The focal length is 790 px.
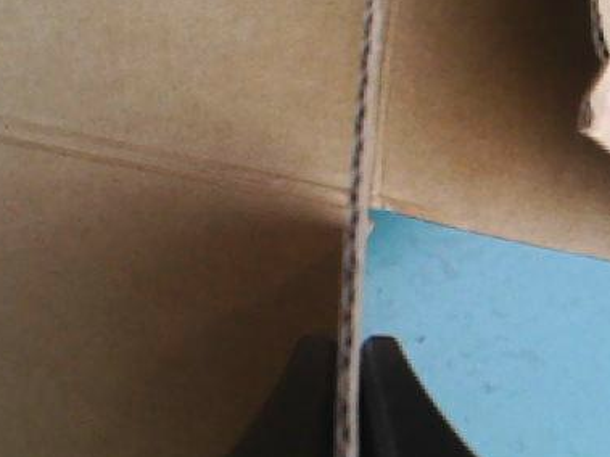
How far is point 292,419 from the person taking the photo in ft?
0.31

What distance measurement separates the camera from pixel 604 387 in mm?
304

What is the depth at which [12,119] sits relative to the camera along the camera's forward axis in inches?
8.49

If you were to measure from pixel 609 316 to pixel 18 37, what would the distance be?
230 mm

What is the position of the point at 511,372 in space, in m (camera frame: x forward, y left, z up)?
(0.287, -0.074, -0.052)

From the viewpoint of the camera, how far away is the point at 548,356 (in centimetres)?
29.4

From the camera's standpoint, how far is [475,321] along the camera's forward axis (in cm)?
28.2

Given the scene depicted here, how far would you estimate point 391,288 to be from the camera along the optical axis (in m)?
0.27

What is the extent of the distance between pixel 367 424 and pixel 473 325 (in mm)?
193

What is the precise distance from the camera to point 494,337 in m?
0.28

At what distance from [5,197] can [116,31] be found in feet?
0.18

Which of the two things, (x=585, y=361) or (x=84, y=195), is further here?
(x=585, y=361)

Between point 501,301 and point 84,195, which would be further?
point 501,301

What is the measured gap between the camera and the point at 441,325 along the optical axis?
276 millimetres

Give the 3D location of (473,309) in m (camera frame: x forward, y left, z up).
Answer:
(0.282, -0.060, -0.029)

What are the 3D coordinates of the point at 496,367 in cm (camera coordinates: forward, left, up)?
(28.5, -6.8, -5.0)

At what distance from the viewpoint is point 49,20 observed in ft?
0.72

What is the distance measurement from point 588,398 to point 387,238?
0.342 ft

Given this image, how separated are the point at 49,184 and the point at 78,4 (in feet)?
0.17

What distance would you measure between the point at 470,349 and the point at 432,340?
1.6 cm
